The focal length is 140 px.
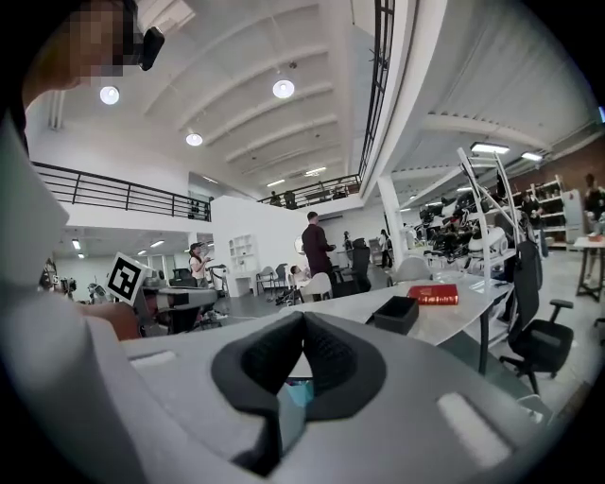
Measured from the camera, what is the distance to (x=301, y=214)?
414.5 cm

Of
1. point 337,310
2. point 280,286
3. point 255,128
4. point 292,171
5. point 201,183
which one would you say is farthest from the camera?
point 292,171

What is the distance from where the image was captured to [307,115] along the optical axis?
182.76 inches

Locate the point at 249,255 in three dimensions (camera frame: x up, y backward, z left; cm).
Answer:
(-47.1, -444.0, 175.6)

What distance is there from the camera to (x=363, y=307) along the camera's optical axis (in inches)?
30.55

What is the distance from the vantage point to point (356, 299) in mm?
928

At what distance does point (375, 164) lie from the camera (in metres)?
2.672

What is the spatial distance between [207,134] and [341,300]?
23.630 feet

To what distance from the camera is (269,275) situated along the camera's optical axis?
419.5 centimetres

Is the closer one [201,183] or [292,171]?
[201,183]

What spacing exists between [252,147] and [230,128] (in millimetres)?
1365

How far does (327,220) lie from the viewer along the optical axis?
6067mm

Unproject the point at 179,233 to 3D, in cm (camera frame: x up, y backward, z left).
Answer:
(27.9, -394.1, 421.7)

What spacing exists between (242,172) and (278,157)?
224.2 cm

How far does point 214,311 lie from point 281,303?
1.533 metres

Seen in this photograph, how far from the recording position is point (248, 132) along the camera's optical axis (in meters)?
4.960

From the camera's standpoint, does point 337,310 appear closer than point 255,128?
Yes
